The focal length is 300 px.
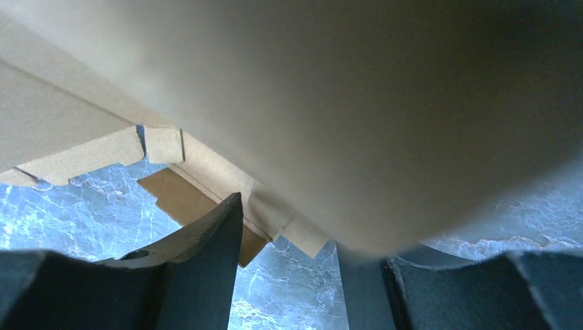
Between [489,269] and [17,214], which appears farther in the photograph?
[17,214]

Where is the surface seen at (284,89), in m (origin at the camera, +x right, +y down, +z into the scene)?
(-0.002, -0.026, 0.100)

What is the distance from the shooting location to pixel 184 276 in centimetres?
6.8

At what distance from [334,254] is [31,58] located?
0.508 ft

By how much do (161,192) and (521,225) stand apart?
18.5 centimetres

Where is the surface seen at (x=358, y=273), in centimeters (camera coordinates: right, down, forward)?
(2.1, 3.4, 9.3)

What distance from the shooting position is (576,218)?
0.453 ft

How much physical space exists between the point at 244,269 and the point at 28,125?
0.425 feet

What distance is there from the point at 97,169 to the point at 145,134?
49 mm

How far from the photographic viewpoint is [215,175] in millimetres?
170

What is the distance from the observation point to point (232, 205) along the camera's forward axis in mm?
123

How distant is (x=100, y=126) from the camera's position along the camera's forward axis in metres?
0.158

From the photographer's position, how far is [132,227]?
18.5 centimetres

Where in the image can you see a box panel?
(344, 83)

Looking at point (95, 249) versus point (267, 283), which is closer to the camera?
point (267, 283)

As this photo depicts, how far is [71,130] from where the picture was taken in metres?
0.155

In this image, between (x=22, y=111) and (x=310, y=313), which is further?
(x=310, y=313)

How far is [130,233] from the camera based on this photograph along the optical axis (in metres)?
0.185
